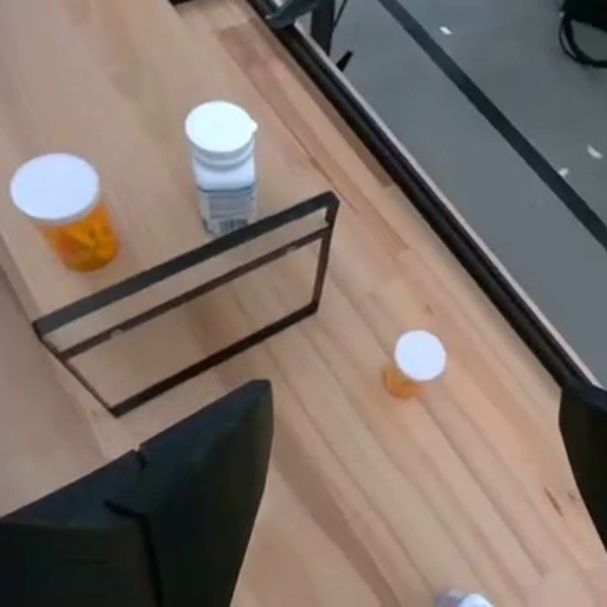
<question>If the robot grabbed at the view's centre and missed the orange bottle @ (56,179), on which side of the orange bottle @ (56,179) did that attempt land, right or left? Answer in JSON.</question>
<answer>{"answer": "right"}</answer>
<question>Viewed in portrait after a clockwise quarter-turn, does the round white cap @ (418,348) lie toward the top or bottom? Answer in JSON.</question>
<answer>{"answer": "bottom"}</answer>
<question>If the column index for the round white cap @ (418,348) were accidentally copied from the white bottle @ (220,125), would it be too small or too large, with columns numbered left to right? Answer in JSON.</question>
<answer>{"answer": "too small"}</answer>
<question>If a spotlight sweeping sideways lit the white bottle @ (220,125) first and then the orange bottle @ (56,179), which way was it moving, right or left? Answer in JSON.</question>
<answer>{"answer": "left"}</answer>
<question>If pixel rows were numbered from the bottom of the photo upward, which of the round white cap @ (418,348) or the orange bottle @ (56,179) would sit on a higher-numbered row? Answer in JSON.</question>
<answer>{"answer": "the orange bottle"}</answer>
